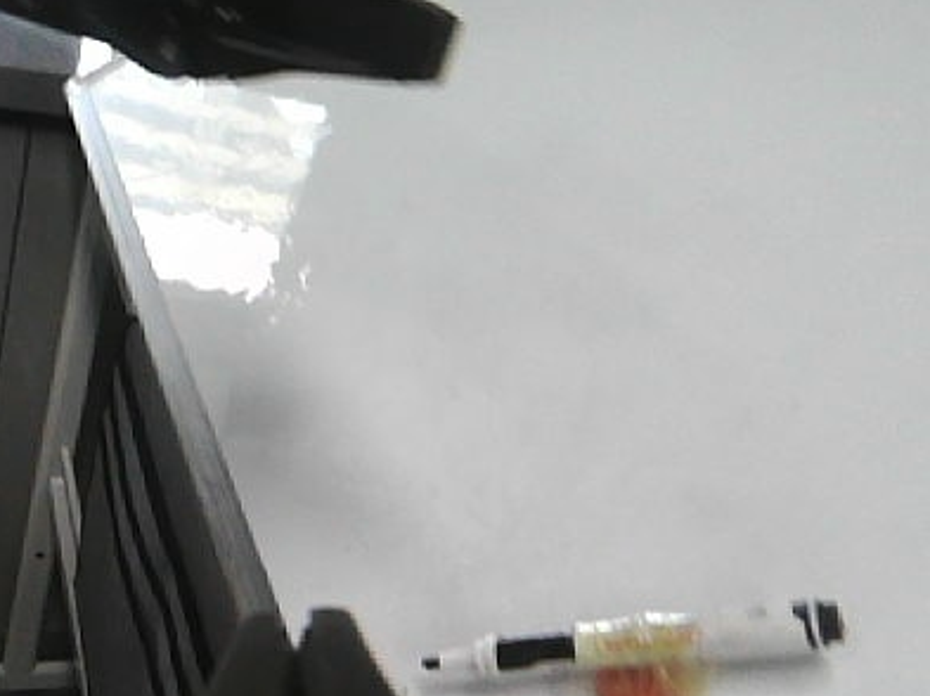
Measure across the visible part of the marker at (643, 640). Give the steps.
Real span ≈ 14.3 cm
Opposite edges: (424, 656), (844, 627)
Span in pixels = √((844 − 424)² + (656 − 627)²) = 421 px
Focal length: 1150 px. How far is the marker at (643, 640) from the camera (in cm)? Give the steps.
Depth = focal length × real span ÷ span in pixels = 1150 × 14.3 ÷ 421 = 39.1 cm
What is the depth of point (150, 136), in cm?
82.3
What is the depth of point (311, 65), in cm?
33.2
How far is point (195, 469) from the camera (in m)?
0.549
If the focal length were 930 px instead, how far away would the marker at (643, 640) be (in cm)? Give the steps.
Depth = focal length × real span ÷ span in pixels = 930 × 14.3 ÷ 421 = 31.6 cm
